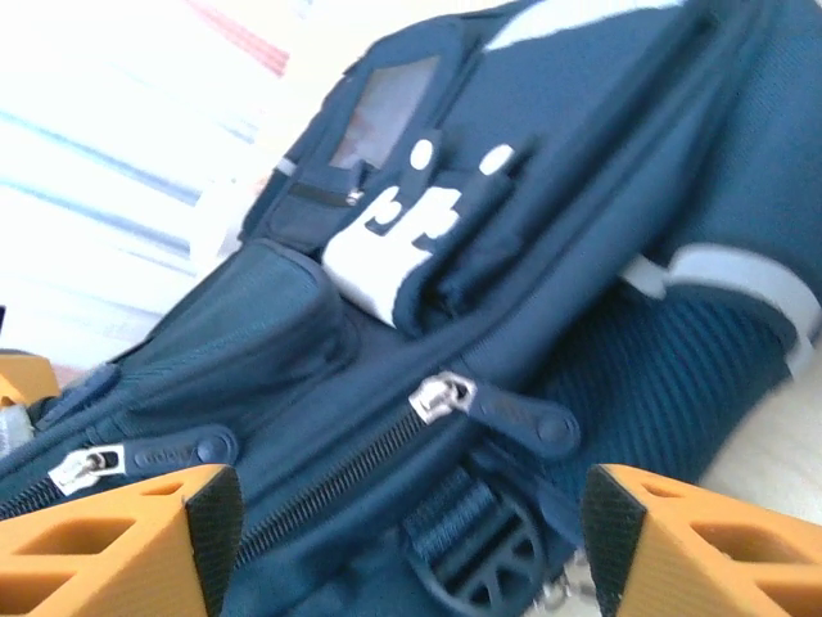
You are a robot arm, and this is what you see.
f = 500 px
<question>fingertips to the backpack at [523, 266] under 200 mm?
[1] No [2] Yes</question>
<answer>[2]</answer>
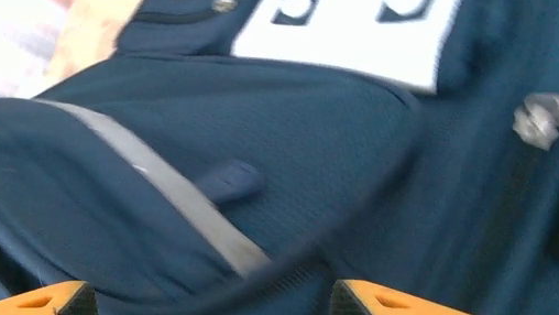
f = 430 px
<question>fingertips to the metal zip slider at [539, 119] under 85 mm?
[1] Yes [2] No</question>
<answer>[2]</answer>
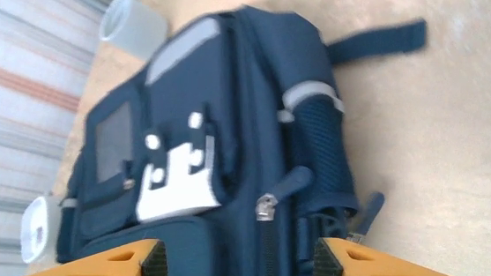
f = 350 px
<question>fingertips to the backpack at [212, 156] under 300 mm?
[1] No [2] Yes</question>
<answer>[2]</answer>
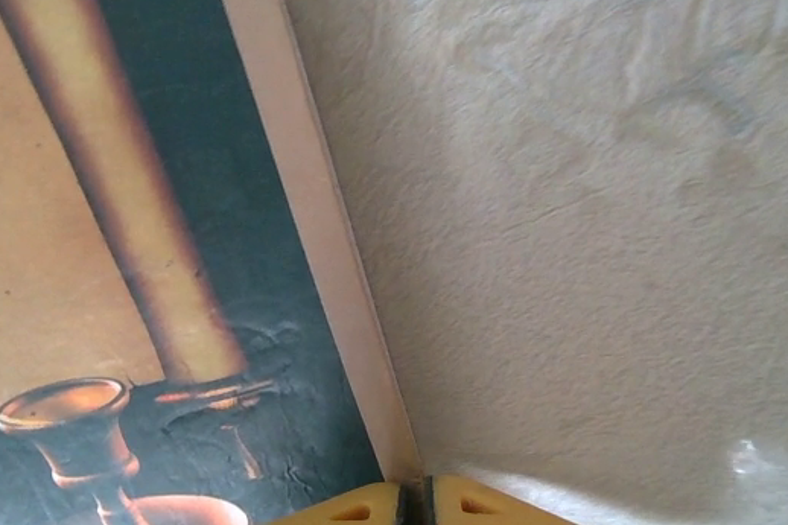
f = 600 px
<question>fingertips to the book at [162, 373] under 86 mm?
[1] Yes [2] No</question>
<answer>[1]</answer>
